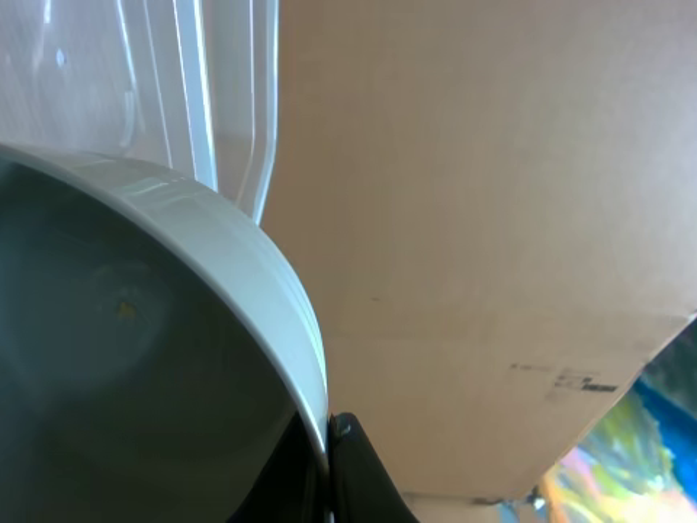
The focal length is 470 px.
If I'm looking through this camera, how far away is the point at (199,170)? It's roughly 32.3 cm from the lens.
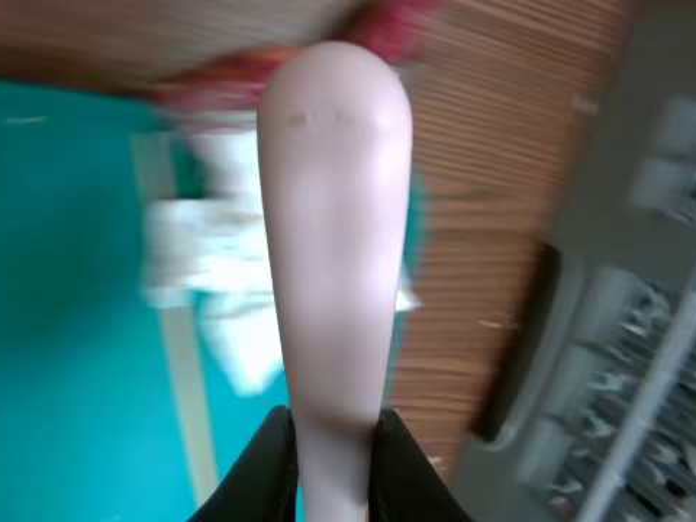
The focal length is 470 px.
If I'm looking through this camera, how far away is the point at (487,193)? It's roughly 29.8 cm from the lens.
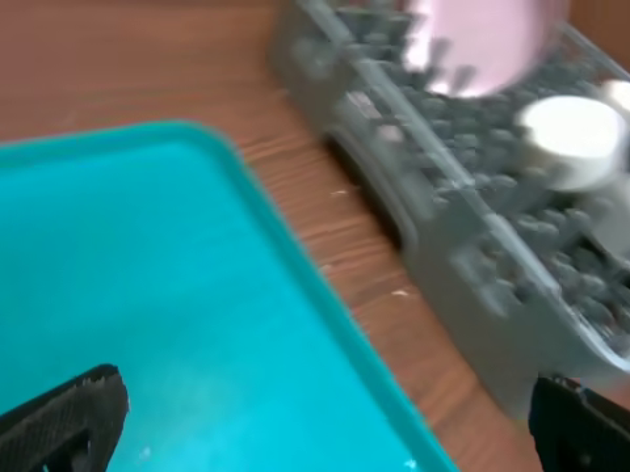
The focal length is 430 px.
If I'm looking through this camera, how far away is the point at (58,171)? It's roughly 33.7 cm from the lens.
